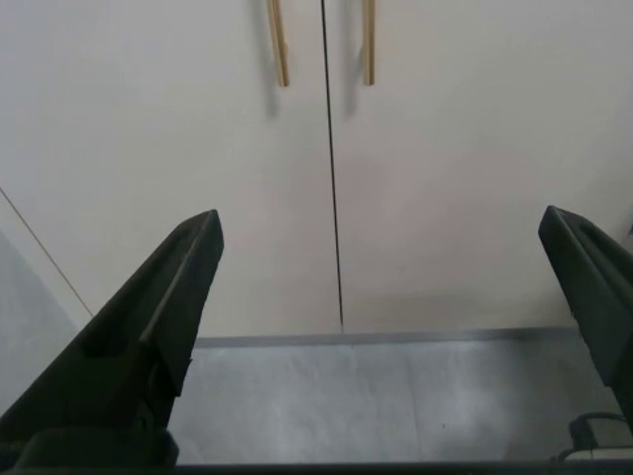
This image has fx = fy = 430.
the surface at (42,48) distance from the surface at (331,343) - 58 cm.
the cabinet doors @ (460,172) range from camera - 45 cm.
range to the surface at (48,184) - 49 cm.
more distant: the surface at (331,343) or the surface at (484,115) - The surface at (331,343).
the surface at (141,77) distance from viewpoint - 40 cm.
